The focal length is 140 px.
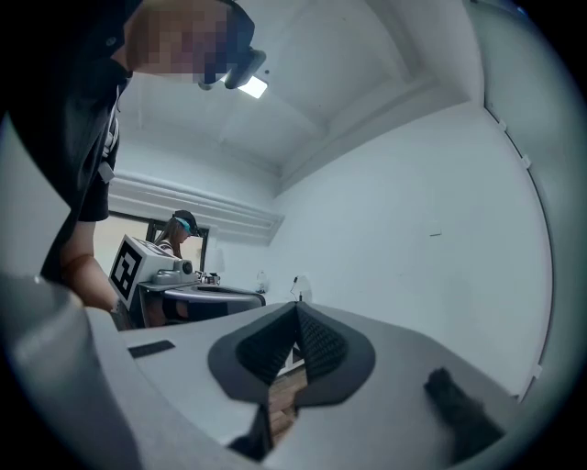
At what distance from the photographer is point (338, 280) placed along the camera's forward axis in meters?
1.38

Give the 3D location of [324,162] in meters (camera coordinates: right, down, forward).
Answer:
(0.460, -1.094, 1.968)

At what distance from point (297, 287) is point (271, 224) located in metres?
1.38

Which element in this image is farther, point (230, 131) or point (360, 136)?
point (230, 131)

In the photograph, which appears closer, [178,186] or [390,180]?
[390,180]

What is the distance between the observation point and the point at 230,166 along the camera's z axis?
227.1 cm

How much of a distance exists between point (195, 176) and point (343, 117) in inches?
99.41

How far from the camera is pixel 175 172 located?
66.29 inches

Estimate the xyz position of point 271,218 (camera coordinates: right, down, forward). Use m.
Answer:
(-0.392, -0.265, 2.399)

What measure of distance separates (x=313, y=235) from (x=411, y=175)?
1.26m

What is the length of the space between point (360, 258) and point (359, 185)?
759mm

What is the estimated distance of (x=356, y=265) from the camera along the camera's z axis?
1.26m

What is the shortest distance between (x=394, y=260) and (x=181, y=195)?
2538mm

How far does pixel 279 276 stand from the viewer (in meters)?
2.21

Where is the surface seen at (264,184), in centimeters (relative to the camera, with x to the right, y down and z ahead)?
(-59.8, -98.9, 266.9)

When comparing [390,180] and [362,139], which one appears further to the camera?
[362,139]

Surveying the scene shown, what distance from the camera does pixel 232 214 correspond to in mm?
2209

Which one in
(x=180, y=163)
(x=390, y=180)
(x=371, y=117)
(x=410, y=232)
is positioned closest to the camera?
(x=410, y=232)

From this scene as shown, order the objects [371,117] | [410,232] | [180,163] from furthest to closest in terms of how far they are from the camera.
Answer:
[180,163], [371,117], [410,232]

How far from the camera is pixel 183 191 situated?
151.6 cm

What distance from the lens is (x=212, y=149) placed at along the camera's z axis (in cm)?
207.2

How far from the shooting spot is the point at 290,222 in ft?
7.27

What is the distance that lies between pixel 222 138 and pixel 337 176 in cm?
211.7
